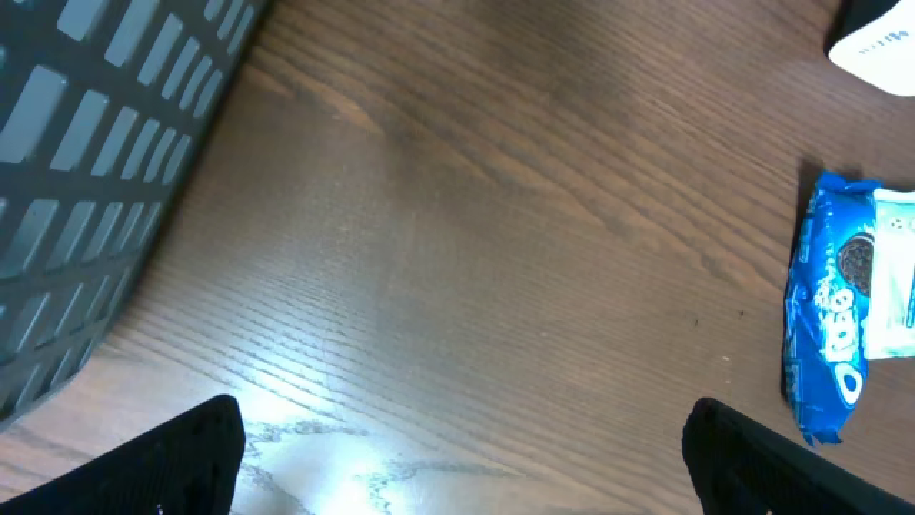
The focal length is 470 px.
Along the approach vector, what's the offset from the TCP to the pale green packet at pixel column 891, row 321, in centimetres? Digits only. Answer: 21.8
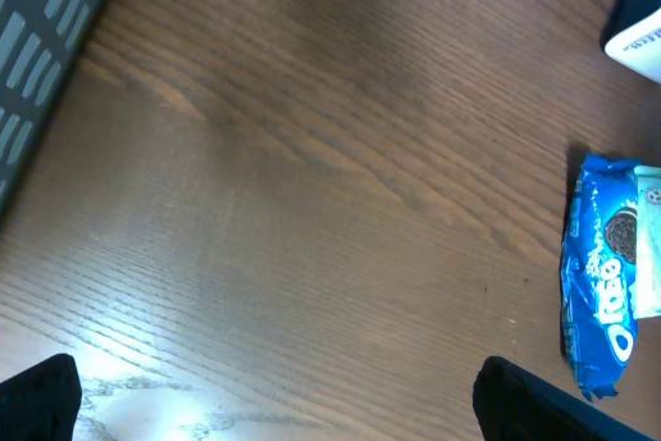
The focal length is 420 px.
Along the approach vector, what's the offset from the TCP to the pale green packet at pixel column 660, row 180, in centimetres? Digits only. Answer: 25.7
